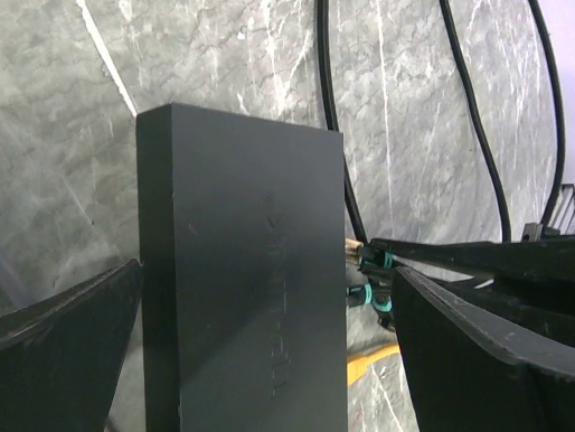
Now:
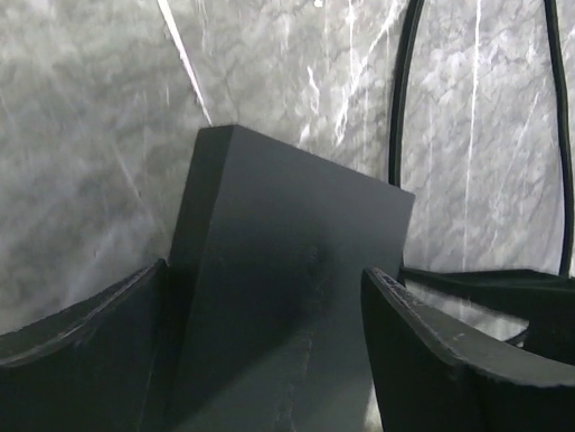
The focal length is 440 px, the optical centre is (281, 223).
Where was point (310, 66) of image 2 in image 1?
[239, 93]
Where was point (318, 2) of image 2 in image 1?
[240, 35]
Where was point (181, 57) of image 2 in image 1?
[121, 92]
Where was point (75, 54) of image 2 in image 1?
[19, 95]
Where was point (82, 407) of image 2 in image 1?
on the gripper
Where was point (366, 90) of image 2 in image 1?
[291, 111]
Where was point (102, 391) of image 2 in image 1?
on the gripper
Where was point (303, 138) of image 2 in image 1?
hidden
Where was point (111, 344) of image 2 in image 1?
on the gripper
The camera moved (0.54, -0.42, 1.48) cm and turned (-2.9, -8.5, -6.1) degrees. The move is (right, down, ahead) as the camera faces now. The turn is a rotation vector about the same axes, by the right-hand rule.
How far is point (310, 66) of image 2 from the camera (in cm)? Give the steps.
Same point in image 1: (239, 93)
Lens distortion: small
Without the rotation = (239, 93) rotated by (2.9, 8.5, 6.1) degrees = (320, 68)
Shift in x = 320 - 310 = 10 px
Pixels from centre = 320 - 281 = 39 px
Depth = (focal length * move right - pixels from centre * move ahead) / shift = (440 * 0.54 - 39 * 1.48) / 10 = (237.6 - 57.72) / 10 = 179.88 / 10 = 18.0 cm
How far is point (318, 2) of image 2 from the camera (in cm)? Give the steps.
Same point in image 1: (240, 35)
Lens distortion: small
Without the rotation = (240, 35) rotated by (2.9, 8.5, 6.1) degrees = (327, 8)
Shift in x = 327 - 318 = 9 px, too small to triangulate
Depth ~ 18.6 cm
